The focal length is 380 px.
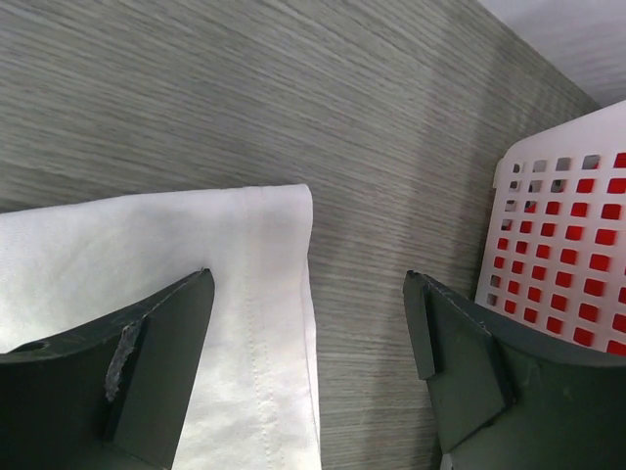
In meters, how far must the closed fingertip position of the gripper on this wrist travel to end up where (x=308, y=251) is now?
0.028

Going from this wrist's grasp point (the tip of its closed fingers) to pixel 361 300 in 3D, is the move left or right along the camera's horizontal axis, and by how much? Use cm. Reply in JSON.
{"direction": "right", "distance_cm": 2.7}

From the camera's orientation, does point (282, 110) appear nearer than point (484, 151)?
Yes

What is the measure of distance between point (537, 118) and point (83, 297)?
0.265 m

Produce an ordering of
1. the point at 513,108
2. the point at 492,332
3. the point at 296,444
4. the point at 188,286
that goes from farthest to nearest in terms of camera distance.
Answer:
the point at 513,108, the point at 296,444, the point at 188,286, the point at 492,332

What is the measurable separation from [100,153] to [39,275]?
4.4 centimetres

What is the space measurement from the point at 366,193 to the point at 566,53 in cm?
15.7

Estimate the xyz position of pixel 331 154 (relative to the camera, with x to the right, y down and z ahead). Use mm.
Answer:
(7, -36, 173)

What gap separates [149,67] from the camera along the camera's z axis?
133 millimetres

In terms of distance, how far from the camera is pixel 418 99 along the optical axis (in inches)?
7.58

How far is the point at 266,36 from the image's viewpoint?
15.1 centimetres

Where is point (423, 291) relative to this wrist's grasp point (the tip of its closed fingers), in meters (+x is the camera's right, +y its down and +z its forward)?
(0.040, 0.001, -0.019)

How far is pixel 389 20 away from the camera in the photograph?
0.582 feet

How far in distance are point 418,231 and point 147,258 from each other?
136 mm

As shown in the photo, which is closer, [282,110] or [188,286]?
[188,286]

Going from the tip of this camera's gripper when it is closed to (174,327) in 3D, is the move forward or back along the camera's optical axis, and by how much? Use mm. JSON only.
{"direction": "back", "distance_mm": 37}

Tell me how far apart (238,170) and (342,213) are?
2.13 inches

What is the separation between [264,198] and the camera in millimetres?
152

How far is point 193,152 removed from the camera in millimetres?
144

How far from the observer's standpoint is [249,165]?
0.511 feet

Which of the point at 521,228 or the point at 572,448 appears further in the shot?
the point at 521,228

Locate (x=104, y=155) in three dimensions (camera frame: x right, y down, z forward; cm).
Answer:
(-7.2, -2.7, 13.0)

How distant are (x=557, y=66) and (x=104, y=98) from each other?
258 mm

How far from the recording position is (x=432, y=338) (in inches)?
4.71

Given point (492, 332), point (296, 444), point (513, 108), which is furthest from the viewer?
point (513, 108)

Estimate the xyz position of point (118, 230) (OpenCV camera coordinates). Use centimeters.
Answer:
(-6.6, -0.1, 12.8)

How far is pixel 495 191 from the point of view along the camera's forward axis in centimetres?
23.2
